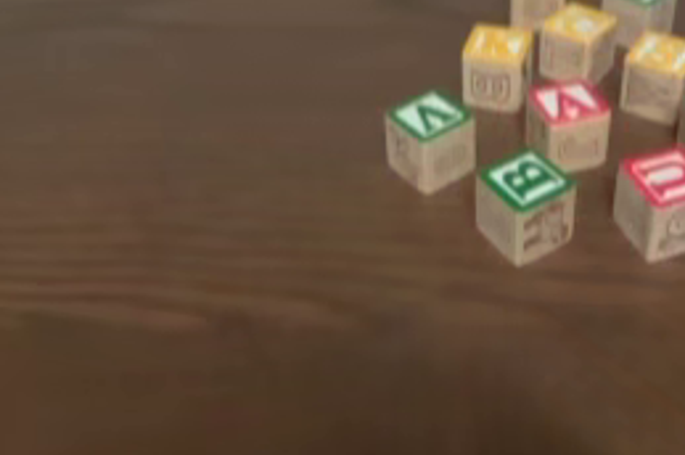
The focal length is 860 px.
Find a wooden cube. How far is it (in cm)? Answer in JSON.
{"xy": [667, 186], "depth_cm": 33.7}
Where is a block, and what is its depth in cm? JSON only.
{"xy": [524, 189], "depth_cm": 34.1}
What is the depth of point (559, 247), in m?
0.355
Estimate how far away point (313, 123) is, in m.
0.435
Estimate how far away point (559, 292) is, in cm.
33.6
